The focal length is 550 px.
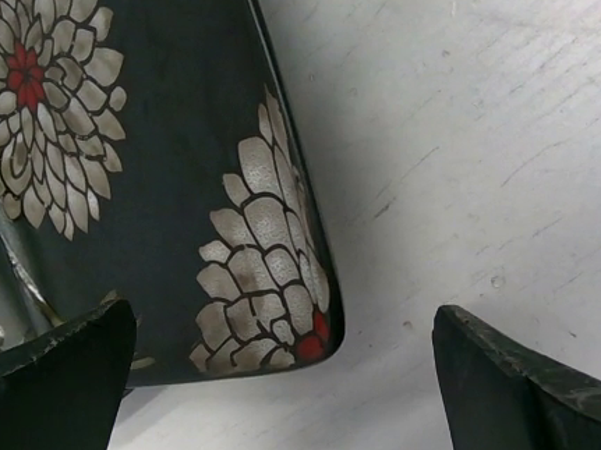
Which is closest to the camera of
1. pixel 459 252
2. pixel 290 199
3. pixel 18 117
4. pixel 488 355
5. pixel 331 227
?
pixel 488 355

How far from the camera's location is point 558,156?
0.526 feet

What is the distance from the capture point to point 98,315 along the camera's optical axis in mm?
129

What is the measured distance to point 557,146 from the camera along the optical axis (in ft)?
0.525

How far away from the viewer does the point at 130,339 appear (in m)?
0.149

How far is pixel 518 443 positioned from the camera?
88mm

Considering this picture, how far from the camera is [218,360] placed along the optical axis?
176mm

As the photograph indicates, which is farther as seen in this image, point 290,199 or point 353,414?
point 353,414

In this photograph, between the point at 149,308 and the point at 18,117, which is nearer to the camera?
the point at 149,308

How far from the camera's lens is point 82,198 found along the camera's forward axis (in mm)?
224

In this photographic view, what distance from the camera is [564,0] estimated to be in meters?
0.155

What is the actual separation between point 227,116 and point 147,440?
182mm

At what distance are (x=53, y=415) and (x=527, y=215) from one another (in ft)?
0.455

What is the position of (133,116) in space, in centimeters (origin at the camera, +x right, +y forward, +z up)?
(-5.8, 19.3, 3.8)

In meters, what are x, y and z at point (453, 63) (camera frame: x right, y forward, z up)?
(0.048, 0.172, 0.050)

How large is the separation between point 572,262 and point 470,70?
66mm

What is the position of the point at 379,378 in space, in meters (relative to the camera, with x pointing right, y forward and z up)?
(0.029, 0.198, -0.056)

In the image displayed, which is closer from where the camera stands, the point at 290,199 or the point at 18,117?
the point at 290,199

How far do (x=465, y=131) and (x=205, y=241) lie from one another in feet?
0.296

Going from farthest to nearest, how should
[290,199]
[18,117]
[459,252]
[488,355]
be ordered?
[18,117] → [459,252] → [290,199] → [488,355]

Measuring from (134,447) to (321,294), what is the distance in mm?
189

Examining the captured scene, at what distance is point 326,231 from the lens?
0.201 meters

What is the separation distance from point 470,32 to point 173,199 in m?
0.109
